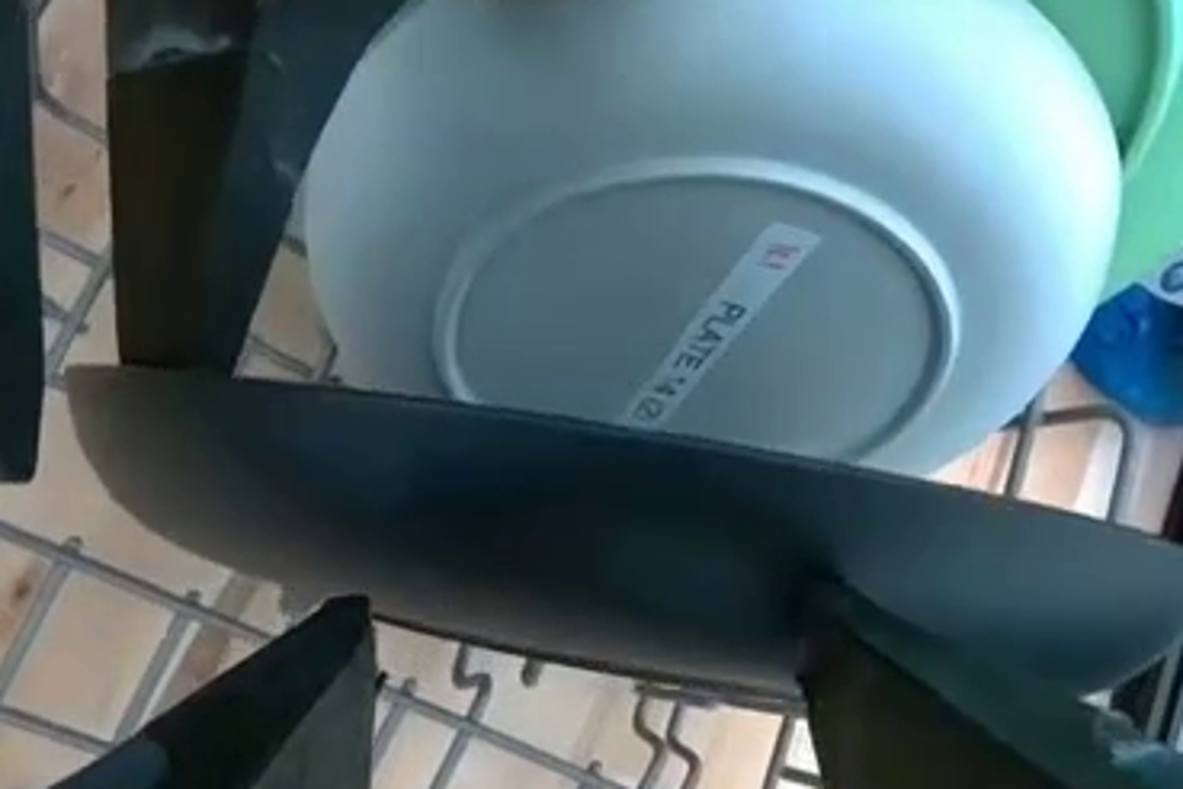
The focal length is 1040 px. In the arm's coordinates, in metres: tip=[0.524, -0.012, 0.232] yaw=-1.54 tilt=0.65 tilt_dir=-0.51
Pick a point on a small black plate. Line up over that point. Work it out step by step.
Small black plate: at (668, 524)
Where the gripper would land: (572, 629)
Offset right in the image ≈ 0.005 m
Offset up in the image ≈ 0.011 m
Image right, in the arm's axes = (cos(yaw), sin(yaw)) = (cos(-1.54), sin(-1.54)) = (0.031, -1.000)
Image up, in the arm's axes = (-sin(yaw), cos(yaw)) = (1.000, 0.031)
Move = offset right × image right + offset up × image up = 0.005 × (0.031, -1.000) + 0.011 × (1.000, 0.031) = (0.011, -0.005) m
New position = tip + move = (0.524, -0.012) + (0.011, -0.005) = (0.535, -0.017) m
Length of the move = √(0.011² + (-0.005)²) = 0.012 m
Lined up to begin with (within 0.02 m)? 0.012 < 0.02, so yes
